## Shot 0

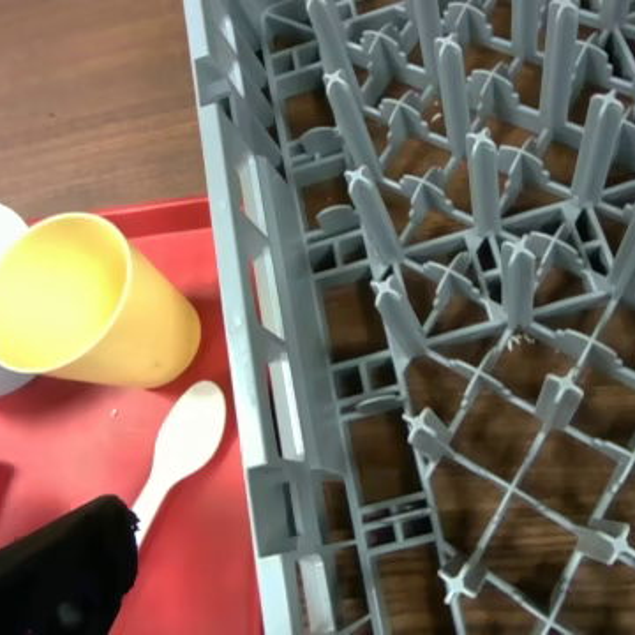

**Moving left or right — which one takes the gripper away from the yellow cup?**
right

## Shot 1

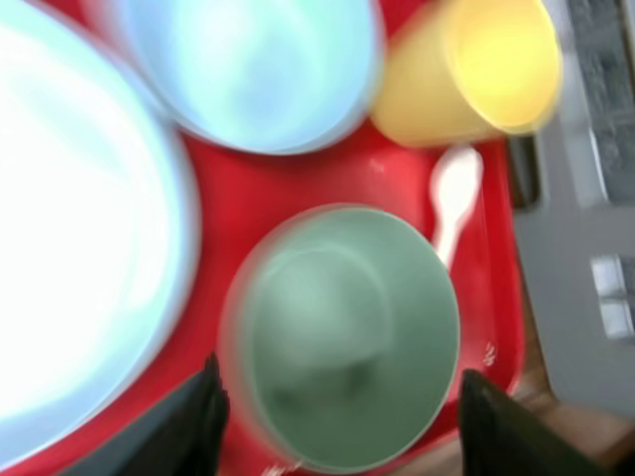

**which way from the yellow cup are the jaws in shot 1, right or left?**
left

